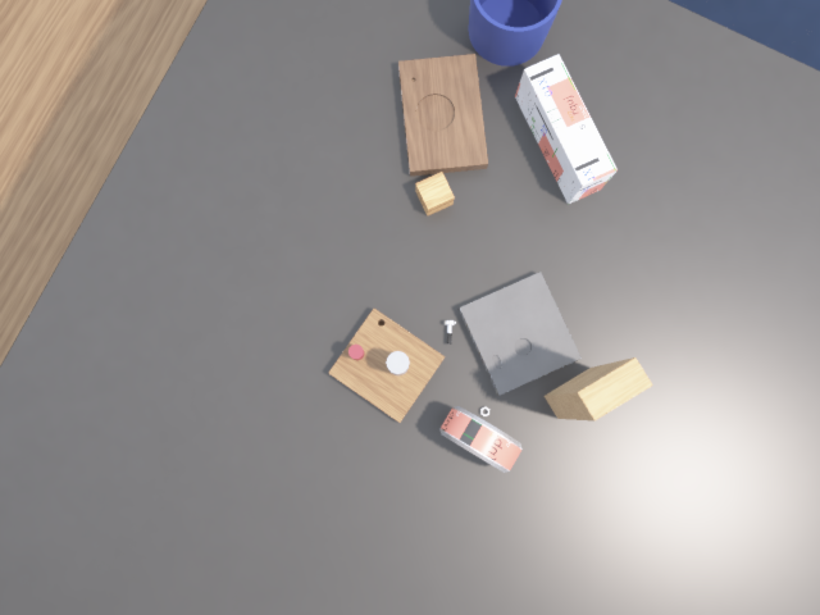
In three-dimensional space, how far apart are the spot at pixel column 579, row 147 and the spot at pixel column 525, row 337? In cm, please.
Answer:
approximately 21.3 centimeters
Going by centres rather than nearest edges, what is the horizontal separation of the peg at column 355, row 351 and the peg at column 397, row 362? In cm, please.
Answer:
approximately 4.7 centimeters
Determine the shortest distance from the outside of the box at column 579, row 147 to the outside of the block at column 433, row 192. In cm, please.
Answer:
approximately 12.1 centimeters
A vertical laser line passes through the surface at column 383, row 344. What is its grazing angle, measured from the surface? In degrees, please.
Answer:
approximately 90 deg
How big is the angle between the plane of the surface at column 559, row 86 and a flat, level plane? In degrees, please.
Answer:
approximately 0 deg
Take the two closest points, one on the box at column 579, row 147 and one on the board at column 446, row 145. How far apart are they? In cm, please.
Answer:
approximately 4.3 centimeters
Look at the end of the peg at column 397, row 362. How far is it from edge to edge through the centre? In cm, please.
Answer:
approximately 2.4 centimeters
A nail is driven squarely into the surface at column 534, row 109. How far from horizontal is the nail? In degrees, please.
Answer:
approximately 0 deg
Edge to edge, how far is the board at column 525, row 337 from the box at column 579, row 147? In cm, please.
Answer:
approximately 8.9 centimeters
